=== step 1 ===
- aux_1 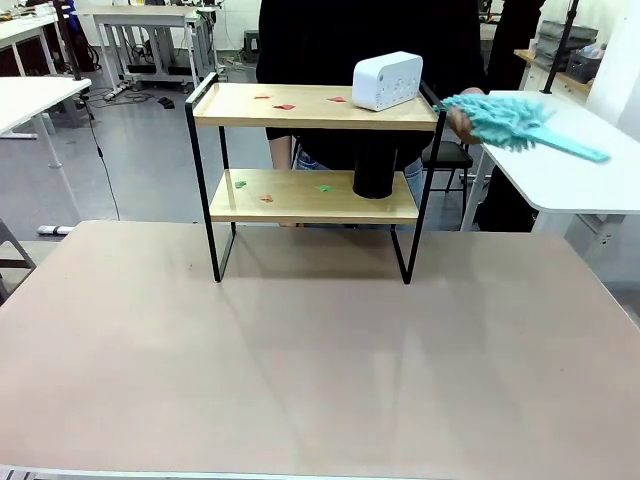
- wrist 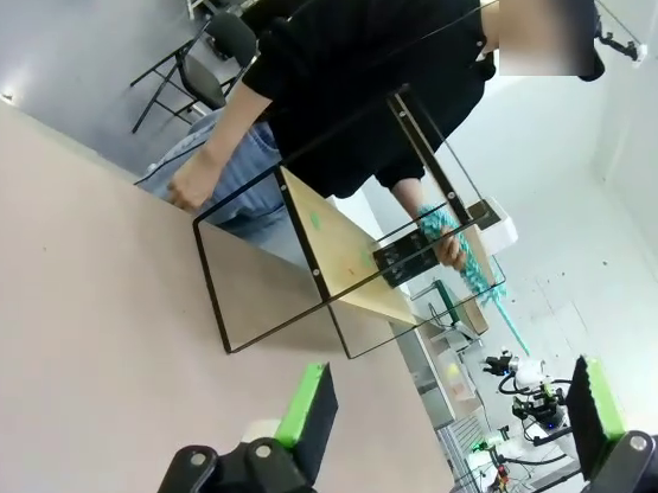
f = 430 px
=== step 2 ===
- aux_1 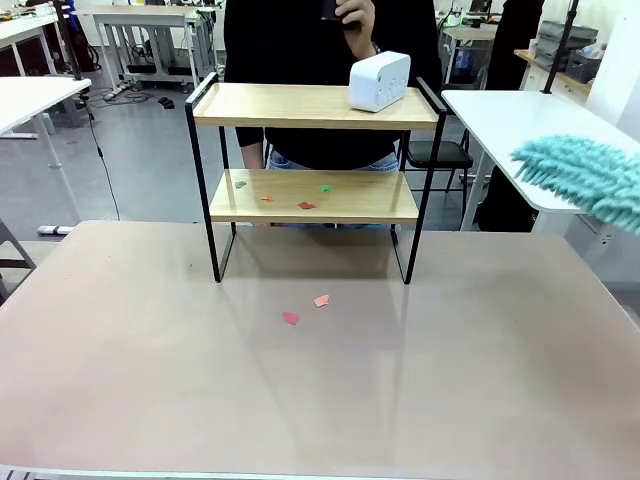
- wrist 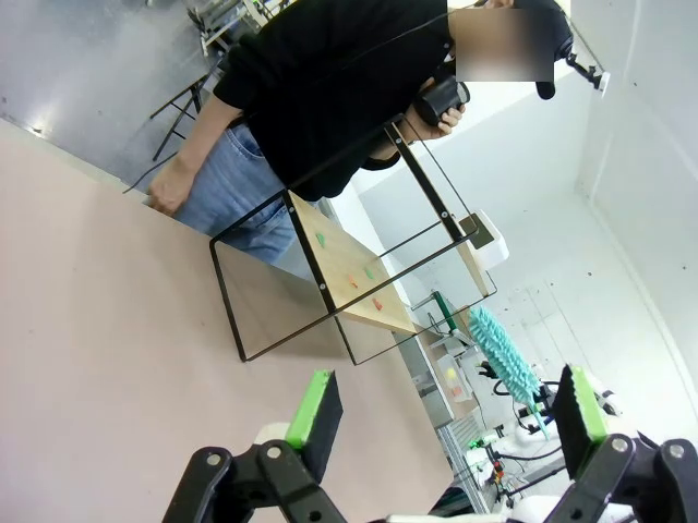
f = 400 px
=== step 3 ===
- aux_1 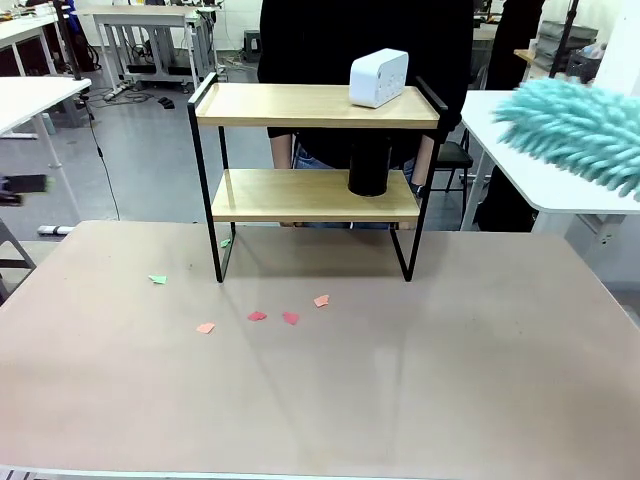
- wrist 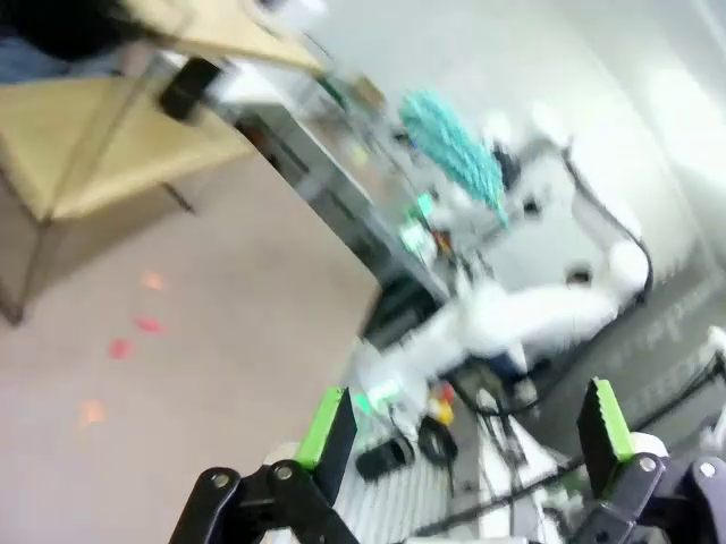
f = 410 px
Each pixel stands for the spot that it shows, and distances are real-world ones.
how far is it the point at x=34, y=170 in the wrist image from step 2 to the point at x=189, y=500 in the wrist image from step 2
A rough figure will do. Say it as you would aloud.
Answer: Five hundred fifteen millimetres
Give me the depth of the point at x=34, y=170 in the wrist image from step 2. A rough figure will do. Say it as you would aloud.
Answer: Three hundred eighty-four millimetres
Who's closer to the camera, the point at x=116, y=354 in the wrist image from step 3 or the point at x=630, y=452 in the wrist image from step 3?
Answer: The point at x=630, y=452 in the wrist image from step 3
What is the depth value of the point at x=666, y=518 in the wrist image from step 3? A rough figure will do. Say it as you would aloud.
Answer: Seventy millimetres
